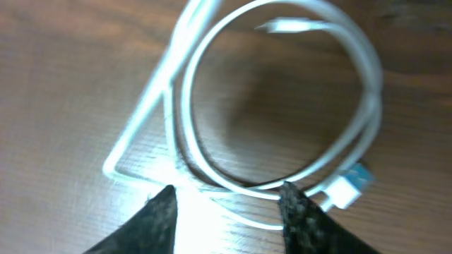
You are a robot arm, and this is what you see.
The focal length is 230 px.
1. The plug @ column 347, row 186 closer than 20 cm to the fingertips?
Yes.
